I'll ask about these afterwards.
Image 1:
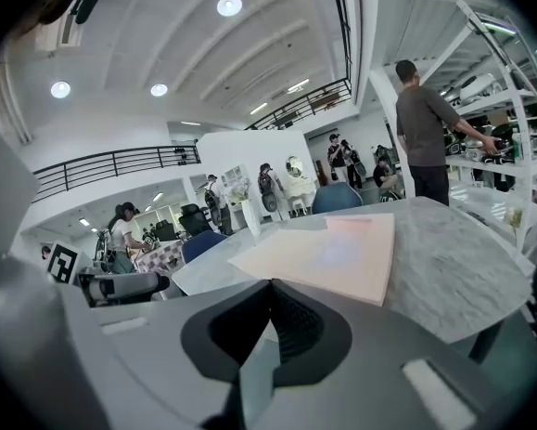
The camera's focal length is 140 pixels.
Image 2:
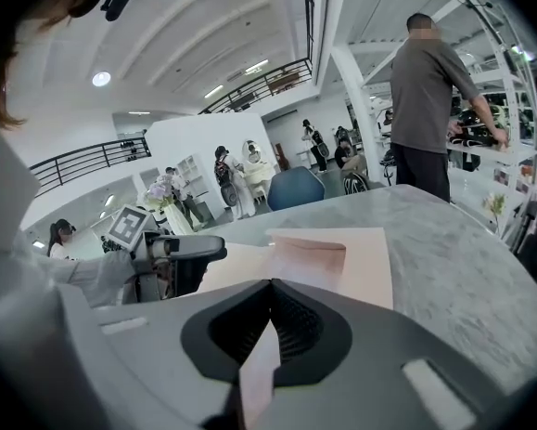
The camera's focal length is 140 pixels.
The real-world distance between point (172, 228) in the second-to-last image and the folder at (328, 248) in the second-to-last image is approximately four hundred centimetres.
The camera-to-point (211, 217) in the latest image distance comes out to three hundred ninety-two centimetres.
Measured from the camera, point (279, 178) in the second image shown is one hundred ten centimetres away.
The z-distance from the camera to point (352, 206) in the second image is forty centimetres.
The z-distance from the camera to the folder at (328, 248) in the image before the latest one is thirty-seven centimetres.
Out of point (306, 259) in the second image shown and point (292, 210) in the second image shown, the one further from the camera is point (292, 210) in the second image shown.
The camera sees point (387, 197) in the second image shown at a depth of thirty-six centimetres.
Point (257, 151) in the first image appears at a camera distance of three hundred eighty-five centimetres.
